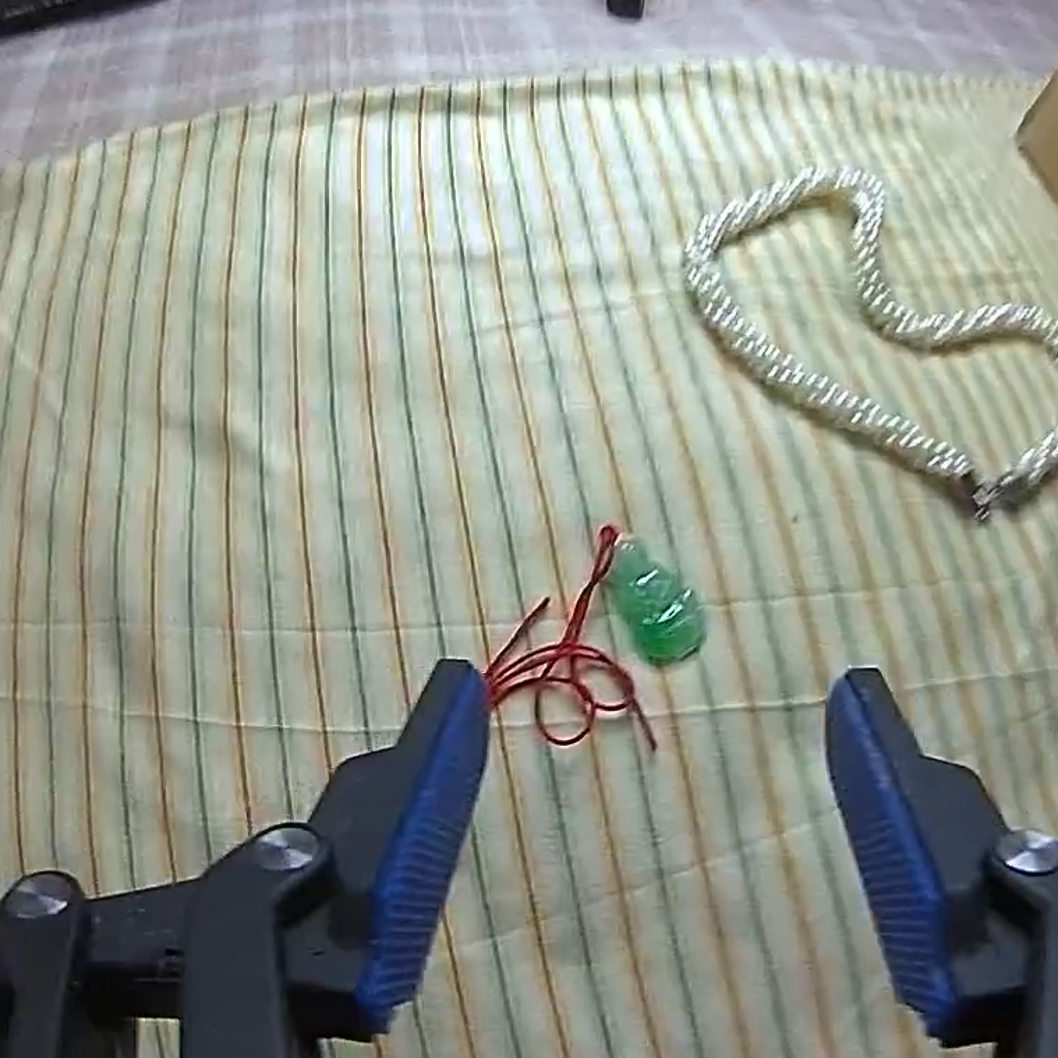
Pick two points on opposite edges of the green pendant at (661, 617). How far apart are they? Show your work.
Physical size ≈ 2.8 cm
Edges: (609, 565), (696, 652)
Size in the image = √((696 - 609)² + (652 - 565)²) = 123 px
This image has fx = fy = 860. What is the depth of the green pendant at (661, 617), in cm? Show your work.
Distance from the camera = focal length · physical size / size in the image = 860 · 2.8 / 123 = 19.6 cm
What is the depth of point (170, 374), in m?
0.193
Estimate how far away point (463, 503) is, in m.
0.197
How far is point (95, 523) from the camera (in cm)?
16.9
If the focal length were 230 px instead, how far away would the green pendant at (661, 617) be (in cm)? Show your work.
Distance from the camera = focal length · physical size / size in the image = 230 · 2.8 / 123 = 5.2 cm
